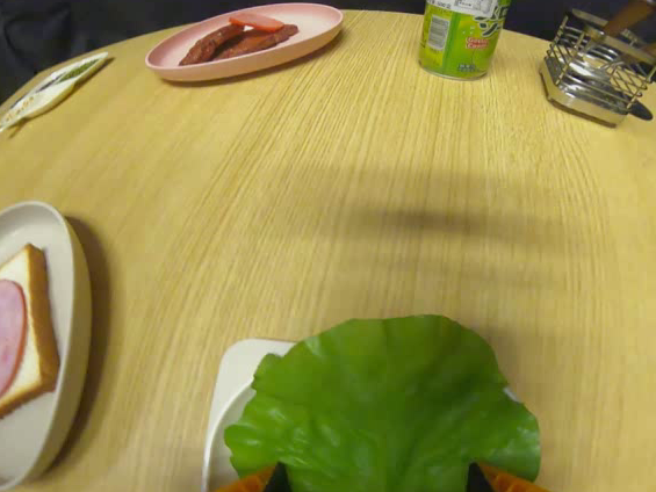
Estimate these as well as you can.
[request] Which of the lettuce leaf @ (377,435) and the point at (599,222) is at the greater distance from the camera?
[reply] the point at (599,222)
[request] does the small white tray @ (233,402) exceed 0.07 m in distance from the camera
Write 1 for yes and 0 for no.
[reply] 1
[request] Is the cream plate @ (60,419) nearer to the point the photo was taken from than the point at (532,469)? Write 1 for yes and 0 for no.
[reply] 0
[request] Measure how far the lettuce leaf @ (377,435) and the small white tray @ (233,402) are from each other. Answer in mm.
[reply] 63 mm
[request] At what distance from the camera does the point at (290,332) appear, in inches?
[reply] 6.7 in
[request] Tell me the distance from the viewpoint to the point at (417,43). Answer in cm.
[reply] 33.2 cm
